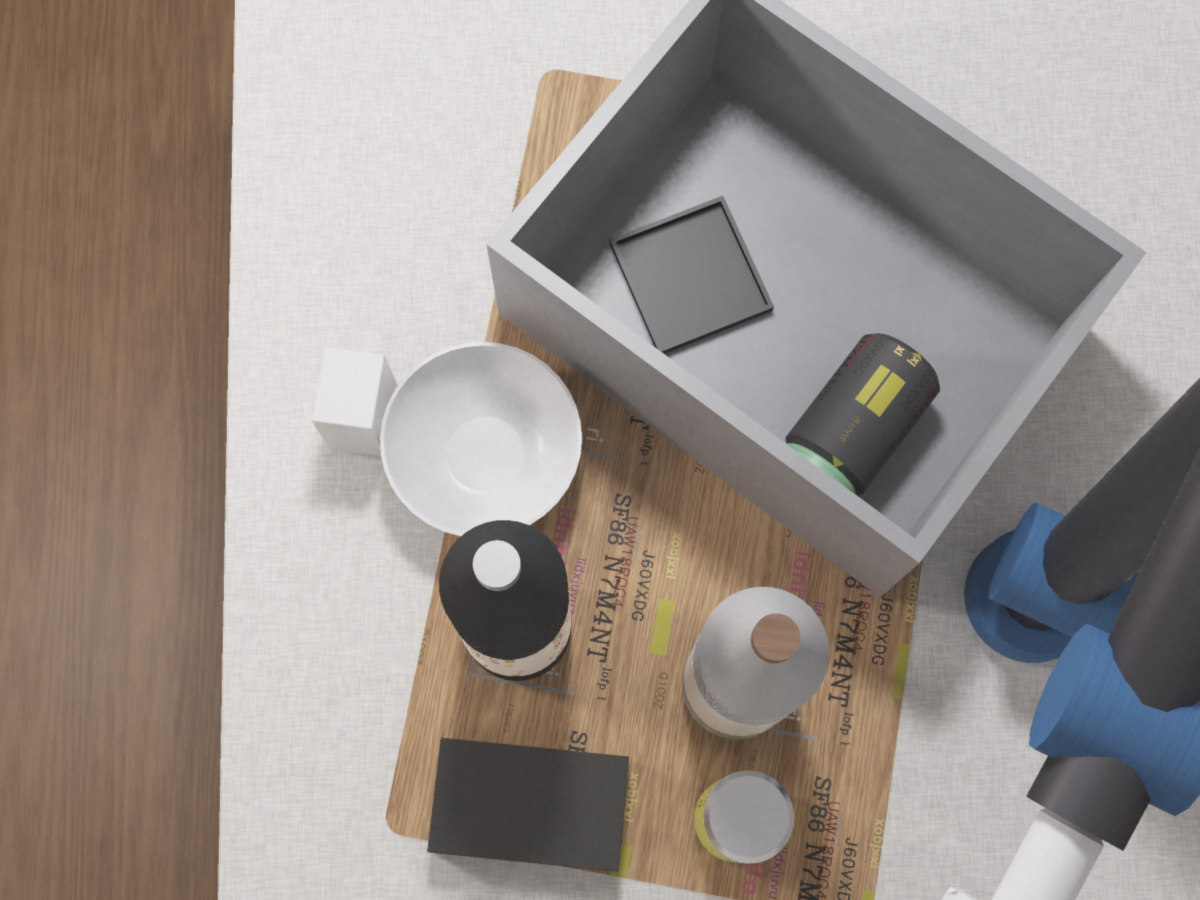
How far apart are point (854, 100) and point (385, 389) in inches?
17.43

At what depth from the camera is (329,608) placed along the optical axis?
1.371 metres

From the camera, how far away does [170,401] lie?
207.0 cm

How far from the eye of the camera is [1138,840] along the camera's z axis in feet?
4.365

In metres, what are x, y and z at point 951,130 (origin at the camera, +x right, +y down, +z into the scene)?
(0.271, -0.246, 1.287)

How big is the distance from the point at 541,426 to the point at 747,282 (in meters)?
0.217

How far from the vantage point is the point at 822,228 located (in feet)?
4.743

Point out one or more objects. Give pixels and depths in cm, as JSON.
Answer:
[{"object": "can", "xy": [744, 817], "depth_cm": 121.3}, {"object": "jar", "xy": [865, 410], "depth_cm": 132.8}]

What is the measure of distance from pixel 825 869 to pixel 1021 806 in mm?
166

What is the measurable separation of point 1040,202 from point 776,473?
29.1cm

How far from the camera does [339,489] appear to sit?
1394mm

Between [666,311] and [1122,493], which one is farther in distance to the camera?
[666,311]

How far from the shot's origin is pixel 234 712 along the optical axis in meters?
1.351

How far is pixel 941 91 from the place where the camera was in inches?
58.28

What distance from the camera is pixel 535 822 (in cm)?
129.6

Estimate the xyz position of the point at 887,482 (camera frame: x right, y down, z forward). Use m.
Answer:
(0.240, 0.027, 1.394)

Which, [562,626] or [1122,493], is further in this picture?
[562,626]

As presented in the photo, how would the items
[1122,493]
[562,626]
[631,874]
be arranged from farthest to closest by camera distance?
1. [631,874]
2. [562,626]
3. [1122,493]
